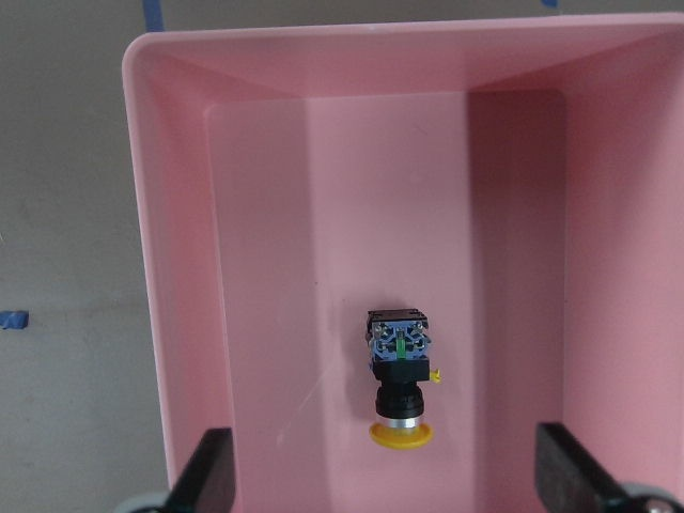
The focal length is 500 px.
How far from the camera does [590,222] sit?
0.936 ft

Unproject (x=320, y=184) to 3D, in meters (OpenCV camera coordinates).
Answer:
(-0.014, -0.045, 0.298)

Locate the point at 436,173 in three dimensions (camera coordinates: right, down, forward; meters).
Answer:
(0.057, -0.052, 0.301)

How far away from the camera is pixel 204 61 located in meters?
0.216

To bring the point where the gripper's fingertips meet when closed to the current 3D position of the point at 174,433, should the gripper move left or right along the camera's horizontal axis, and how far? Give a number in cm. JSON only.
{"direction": "left", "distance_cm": 8.6}

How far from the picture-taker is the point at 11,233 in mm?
297

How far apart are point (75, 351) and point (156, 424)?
0.225 ft

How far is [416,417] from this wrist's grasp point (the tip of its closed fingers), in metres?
0.138

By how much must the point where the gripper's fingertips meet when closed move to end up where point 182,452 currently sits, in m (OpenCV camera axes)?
(-0.085, 0.030, 0.063)

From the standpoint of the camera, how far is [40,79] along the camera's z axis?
0.940 ft

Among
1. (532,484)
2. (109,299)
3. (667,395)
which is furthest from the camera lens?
(532,484)

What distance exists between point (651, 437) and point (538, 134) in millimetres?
178

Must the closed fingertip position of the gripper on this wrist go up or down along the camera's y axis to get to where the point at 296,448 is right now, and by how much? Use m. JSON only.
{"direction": "down", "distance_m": 0.064}

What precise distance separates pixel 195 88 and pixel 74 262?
13.5cm

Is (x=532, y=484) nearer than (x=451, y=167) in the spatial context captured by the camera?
No

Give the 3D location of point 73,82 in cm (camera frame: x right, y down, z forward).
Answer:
(-15.7, -10.2, 28.8)

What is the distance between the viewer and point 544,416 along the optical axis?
32.6 cm

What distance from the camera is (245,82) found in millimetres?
253

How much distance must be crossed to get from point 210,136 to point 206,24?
6.4 cm

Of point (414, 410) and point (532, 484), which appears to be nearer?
point (414, 410)

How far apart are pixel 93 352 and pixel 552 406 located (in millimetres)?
296

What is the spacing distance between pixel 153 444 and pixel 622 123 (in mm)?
331

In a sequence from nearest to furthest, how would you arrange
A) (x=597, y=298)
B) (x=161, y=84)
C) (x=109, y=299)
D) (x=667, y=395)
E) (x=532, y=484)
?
(x=161, y=84) < (x=667, y=395) < (x=597, y=298) < (x=109, y=299) < (x=532, y=484)

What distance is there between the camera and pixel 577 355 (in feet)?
1.009

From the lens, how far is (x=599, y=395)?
0.948ft

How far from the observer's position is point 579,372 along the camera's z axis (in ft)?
1.006
